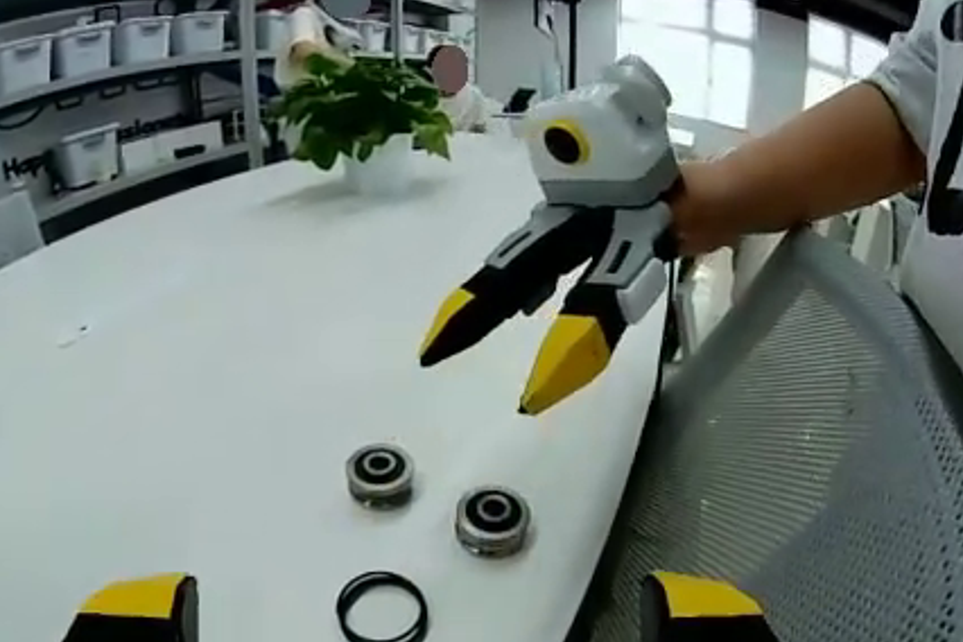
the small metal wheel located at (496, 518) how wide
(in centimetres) 4.2
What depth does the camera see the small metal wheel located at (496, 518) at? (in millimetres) 259
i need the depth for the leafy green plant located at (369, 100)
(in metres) 0.803
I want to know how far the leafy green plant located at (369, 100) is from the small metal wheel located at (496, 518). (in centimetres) 81.5
